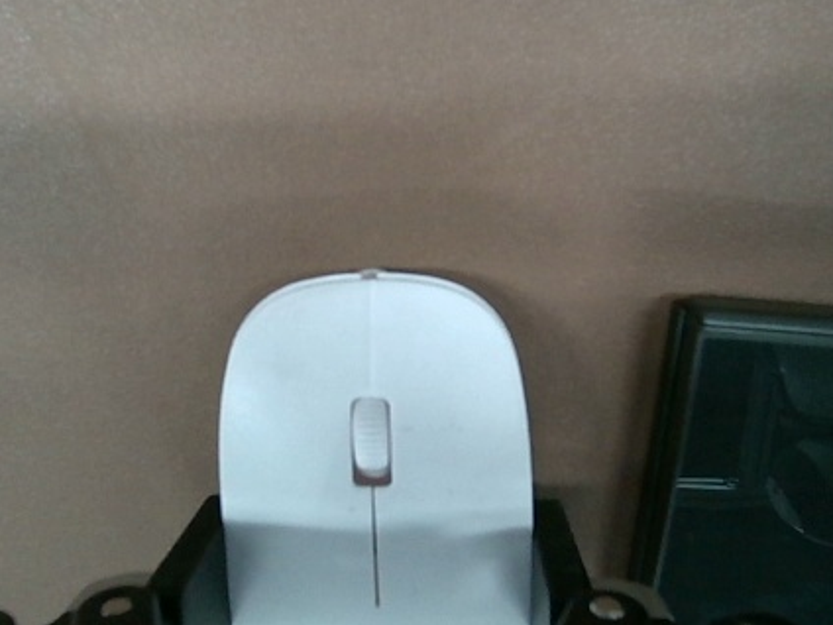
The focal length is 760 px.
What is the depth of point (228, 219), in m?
0.14
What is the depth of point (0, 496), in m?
0.15
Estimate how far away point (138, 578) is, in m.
0.12
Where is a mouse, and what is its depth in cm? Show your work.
Location: (378, 468)
Opposite edges: (222, 504), (531, 504)
Size in the image = 531 - 222 = 309 px
True size ≈ 5.5 cm
Depth = focal length * true size / size in the image = 760 * 5.5 / 309 = 13.5 cm
